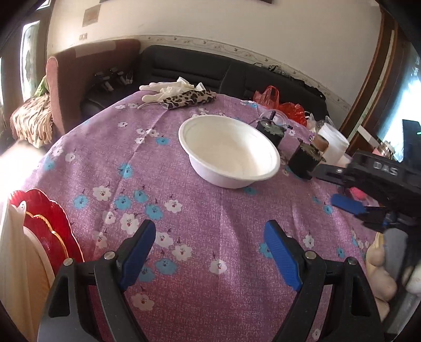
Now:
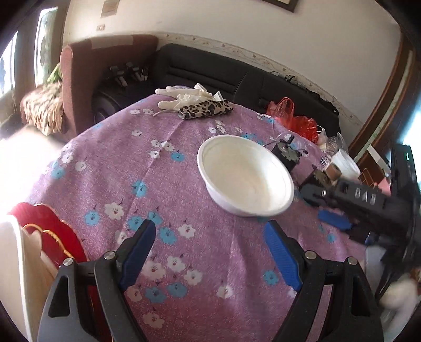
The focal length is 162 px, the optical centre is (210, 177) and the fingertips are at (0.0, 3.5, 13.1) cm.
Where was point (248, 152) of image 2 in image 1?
[230, 129]
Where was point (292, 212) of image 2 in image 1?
[283, 186]
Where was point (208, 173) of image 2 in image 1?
[191, 148]
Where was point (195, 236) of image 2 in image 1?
[182, 210]
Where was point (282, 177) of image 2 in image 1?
[267, 148]
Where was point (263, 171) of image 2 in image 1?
[246, 144]
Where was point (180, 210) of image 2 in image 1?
[165, 187]
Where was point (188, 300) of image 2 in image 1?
[179, 278]
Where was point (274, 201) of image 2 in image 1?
[260, 168]
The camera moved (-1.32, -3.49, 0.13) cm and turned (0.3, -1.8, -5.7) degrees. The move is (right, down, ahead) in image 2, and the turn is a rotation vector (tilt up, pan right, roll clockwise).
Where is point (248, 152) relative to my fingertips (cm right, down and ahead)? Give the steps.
In image 1: (230, 129)
Lens distortion: too large to triangulate
Depth: about 27.2 cm
Right of the camera = (x - centre x) * depth / focal length = (248 - 210) * 27.2 / 162 = 6.4 cm
Down from the camera = (y - centre y) * depth / focal length = (152 - 177) * 27.2 / 162 = -4.2 cm
Offset = (right, down, depth) - fingertips = (6.4, -4.2, 27.2) - (0.0, 3.5, 13.1) = (6.4, -7.7, 14.1) cm
Is that point where the fingertips would close? no
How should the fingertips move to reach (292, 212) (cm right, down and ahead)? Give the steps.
In image 1: (283, 186)
Lens distortion: too large to triangulate
Depth: about 25.8 cm
Right of the camera: about 14.7 cm
Down from the camera: about 6.4 cm
Offset = (right, down, depth) - fingertips = (14.7, 6.4, 25.8) - (0.0, 3.5, 13.1) = (14.7, 2.9, 12.7) cm
Is that point where the fingertips would close? no
